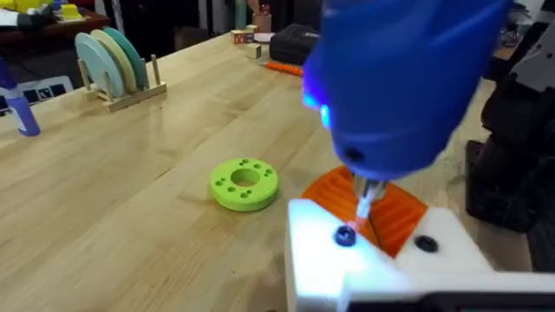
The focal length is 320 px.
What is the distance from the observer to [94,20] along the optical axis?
1.421m

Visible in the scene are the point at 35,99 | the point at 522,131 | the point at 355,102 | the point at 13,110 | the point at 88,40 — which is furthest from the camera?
the point at 35,99

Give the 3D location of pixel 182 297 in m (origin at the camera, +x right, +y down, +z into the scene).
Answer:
(-0.086, 0.129, 0.295)

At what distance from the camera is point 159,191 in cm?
40.6

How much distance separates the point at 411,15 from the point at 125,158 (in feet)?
1.519

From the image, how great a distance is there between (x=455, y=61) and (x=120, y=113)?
1.915 feet

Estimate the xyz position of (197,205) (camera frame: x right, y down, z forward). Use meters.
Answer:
(-0.096, 0.058, 0.390)

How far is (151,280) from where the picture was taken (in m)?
0.306

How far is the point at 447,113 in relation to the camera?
0.079 meters

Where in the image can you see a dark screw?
(346, 236)

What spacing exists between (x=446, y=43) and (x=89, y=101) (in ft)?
2.111

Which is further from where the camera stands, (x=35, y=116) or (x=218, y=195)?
(x=35, y=116)

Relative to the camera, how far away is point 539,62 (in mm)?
334

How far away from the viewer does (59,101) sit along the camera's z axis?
574 millimetres

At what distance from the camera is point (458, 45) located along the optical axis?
6.8 centimetres

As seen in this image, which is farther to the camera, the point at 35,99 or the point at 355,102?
the point at 35,99

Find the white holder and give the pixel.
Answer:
[373,261]

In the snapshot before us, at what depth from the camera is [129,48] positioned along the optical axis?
0.553m
